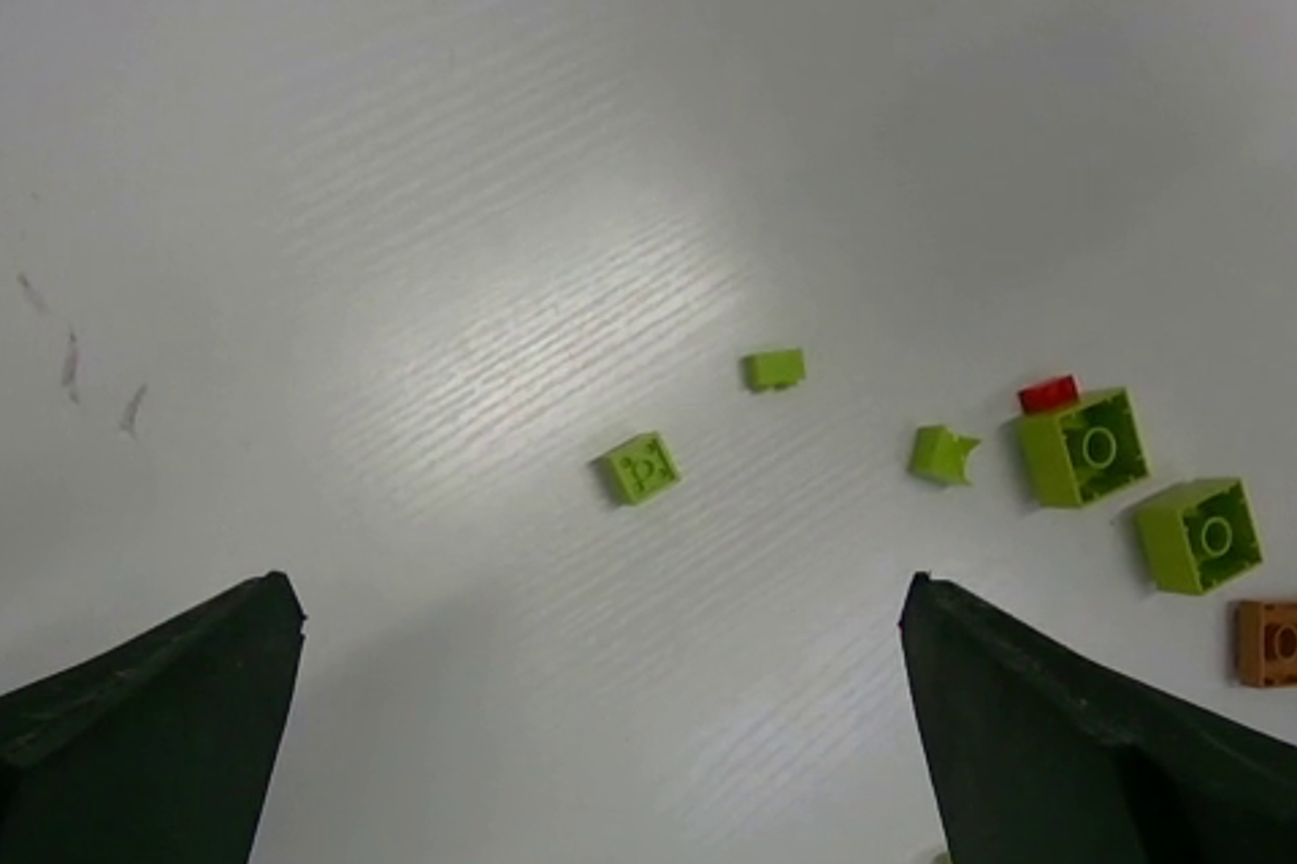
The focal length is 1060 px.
Query: Which sideways nudge to the green brick at (x=1195, y=526) is the risky one with the small square yellow-green lego brick at (x=643, y=469) nearby, right or left from the camera's view?
Result: left
Query: If the image is given a quarter turn counterclockwise, would the small square yellow-green lego brick at (x=643, y=469) end up above or below the tiny red plastic lego brick at (x=1057, y=391)?
Result: below
Query: To blur out the green brick at (x=1195, y=526) for privacy, which half of the image should I blur, left or right?
Result: right
